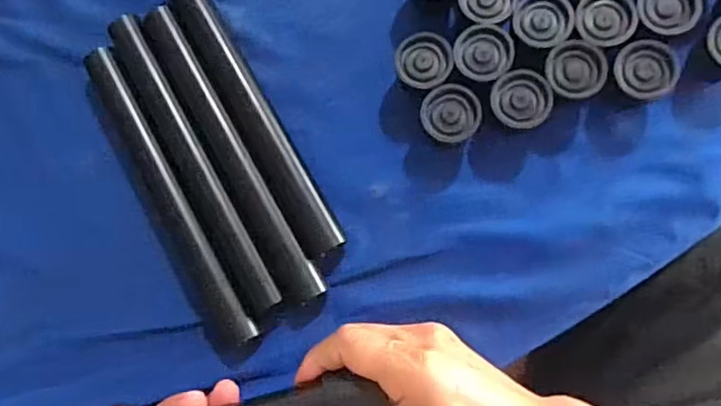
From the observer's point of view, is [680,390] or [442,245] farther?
[680,390]

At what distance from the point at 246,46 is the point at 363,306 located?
191mm

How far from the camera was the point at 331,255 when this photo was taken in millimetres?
398

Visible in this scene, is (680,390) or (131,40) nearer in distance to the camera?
(131,40)

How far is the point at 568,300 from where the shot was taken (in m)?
0.390

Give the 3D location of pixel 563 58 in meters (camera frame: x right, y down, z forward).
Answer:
(0.120, -0.086, 0.372)

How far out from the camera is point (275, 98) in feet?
1.336

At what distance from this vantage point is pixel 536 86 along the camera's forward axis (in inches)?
14.63

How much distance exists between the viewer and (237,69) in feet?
1.297

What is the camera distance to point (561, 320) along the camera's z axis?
39.2cm

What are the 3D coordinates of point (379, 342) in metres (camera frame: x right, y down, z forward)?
(0.009, 0.071, 0.310)

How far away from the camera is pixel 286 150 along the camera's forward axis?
390 millimetres

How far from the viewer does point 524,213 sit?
39.3cm

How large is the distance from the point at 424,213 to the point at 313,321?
10.0 cm

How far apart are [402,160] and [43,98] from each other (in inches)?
10.19

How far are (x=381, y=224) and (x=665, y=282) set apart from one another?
22.9 cm

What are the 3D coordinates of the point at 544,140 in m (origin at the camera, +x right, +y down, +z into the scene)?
(0.117, -0.041, 0.401)

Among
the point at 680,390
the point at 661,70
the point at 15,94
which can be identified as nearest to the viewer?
the point at 661,70

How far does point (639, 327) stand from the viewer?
47.1 cm

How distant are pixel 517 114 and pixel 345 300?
0.513 feet

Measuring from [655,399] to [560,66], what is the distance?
262 mm

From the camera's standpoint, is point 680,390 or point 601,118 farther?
point 680,390

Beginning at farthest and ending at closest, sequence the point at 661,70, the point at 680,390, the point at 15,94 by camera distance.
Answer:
the point at 680,390
the point at 15,94
the point at 661,70
